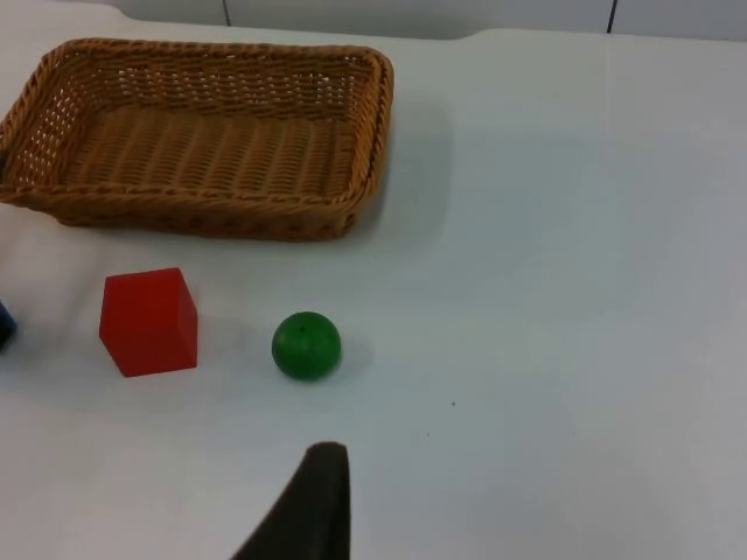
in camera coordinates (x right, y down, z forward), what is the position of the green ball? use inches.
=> -1.6, 1.1, 17.2
